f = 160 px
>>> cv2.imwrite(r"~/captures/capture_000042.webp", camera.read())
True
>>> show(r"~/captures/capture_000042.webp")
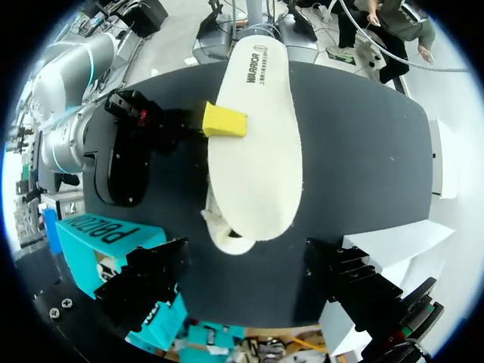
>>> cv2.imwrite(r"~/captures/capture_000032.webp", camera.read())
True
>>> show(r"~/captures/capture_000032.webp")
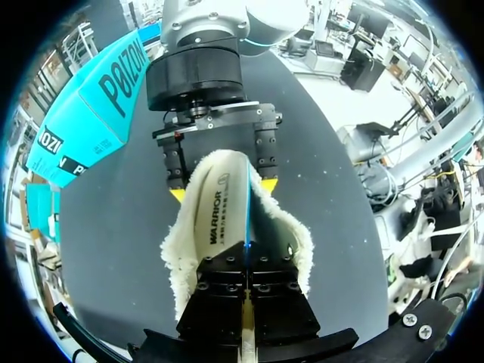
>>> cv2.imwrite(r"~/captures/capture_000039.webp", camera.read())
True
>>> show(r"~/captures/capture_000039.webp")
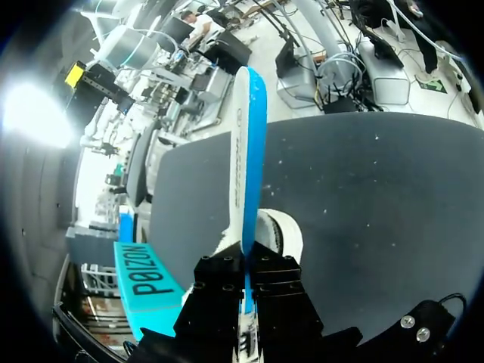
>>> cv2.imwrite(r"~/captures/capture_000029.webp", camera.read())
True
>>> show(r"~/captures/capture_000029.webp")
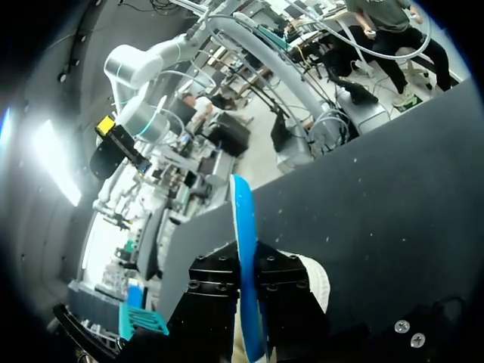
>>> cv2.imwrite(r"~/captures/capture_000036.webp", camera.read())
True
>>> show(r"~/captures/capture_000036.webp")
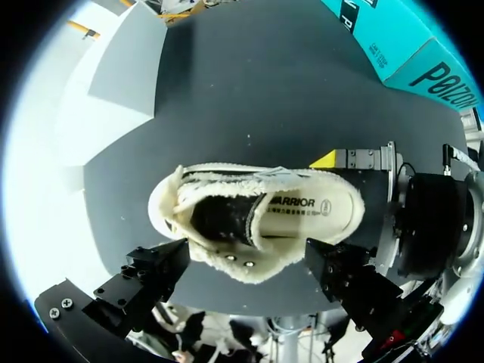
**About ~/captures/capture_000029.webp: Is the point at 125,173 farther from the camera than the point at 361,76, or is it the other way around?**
The point at 125,173

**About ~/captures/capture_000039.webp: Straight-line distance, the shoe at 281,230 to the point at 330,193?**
2.7 inches

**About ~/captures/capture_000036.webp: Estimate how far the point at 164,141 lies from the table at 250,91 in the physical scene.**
6.0 inches

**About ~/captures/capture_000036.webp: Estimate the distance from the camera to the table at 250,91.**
7.7 inches

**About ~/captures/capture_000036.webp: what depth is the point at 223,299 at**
9.1 inches

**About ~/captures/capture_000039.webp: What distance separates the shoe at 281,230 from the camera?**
5.6 inches

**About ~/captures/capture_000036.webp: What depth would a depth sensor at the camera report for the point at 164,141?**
9.0 inches

